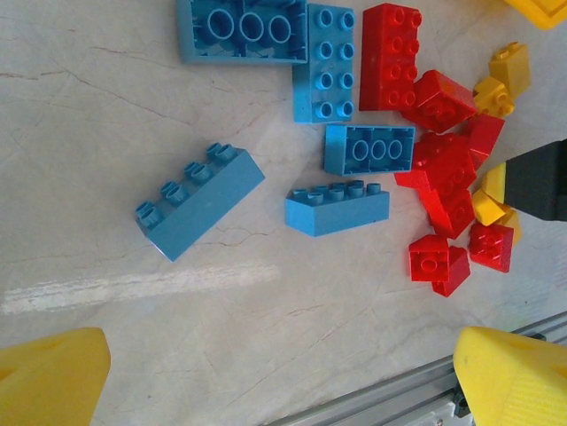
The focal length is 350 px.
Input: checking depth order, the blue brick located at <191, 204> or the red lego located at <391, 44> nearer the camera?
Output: The blue brick
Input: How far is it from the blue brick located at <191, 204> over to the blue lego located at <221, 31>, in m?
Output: Approximately 0.086m
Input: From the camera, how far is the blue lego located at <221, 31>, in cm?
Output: Approximately 16.8cm
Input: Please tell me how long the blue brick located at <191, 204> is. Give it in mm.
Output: Approximately 62mm
